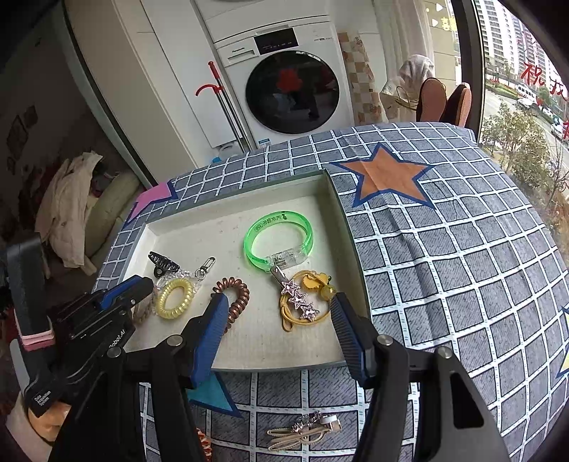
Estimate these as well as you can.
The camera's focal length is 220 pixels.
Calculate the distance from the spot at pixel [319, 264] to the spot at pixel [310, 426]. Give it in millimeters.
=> 148 mm
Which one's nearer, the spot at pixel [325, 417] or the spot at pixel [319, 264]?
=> the spot at pixel [325, 417]
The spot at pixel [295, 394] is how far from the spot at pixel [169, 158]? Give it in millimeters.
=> 1089 mm
